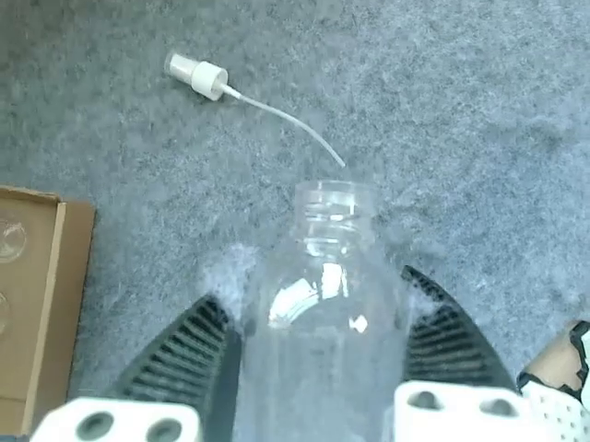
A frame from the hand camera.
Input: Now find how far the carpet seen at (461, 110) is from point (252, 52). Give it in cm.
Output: 15.8 cm.
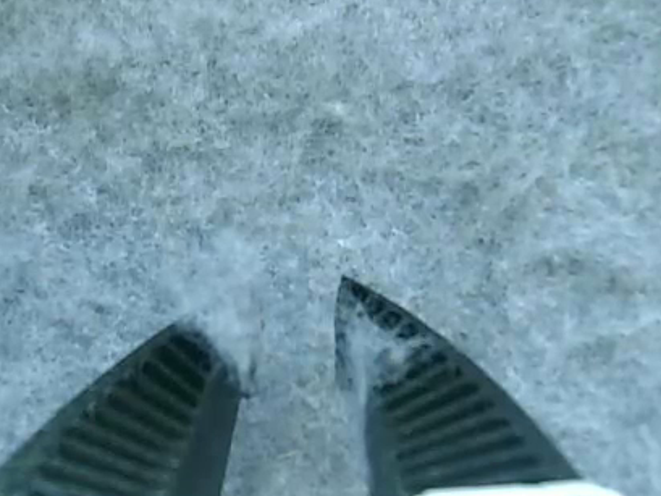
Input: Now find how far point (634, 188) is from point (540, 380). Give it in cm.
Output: 3.8 cm.
